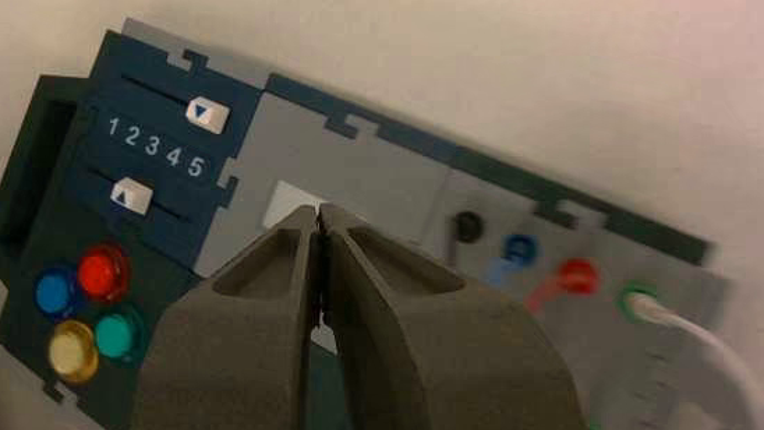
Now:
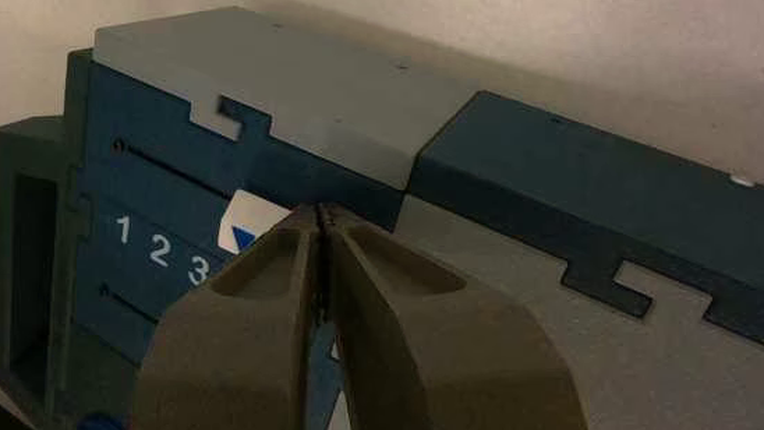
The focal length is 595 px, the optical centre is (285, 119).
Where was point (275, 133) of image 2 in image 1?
[209, 66]
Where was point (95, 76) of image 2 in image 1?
[115, 44]
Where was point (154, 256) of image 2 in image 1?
[128, 140]
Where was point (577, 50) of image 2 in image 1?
[371, 78]
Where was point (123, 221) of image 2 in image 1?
[114, 121]
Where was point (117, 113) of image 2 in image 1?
[126, 60]
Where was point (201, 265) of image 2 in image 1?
[154, 141]
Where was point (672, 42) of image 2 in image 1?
[414, 75]
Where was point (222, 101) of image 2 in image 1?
[185, 51]
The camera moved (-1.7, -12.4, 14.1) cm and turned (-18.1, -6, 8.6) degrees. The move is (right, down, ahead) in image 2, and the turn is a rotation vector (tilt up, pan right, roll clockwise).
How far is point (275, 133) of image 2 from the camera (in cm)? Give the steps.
Match in image 1: (209, 66)
Lens distortion: small
Corrected for the turn = (209, 66) rotated by (18.1, 6, -8.6) degrees = (246, -125)
Disparity in y = -125 - 133 = -258 px
Pixels from centre = -125 - 119 = -244 px
Depth = (focal length * move down - pixels from centre * move ahead) / disparity = (595 * (-12.4) - (-244) * 14.1) / (-258) = (-7378 - (-3440.4)) / (-258) = -3937.6 / (-258) = 15.3 cm
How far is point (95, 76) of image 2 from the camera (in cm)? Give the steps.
Match in image 1: (115, 44)
Lens distortion: small
Corrected for the turn = (115, 44) rotated by (18.1, 6, -8.6) degrees = (145, -132)
Disparity in y = -132 - 76 = -208 px
Pixels from centre = -132 - 119 = -251 px
Depth = (focal length * move down - pixels from centre * move ahead) / disparity = (595 * (-12.4) - (-251) * 14.1) / (-208) = (-7378 - (-3539.1)) / (-208) = -3838.9 / (-208) = 18.5 cm
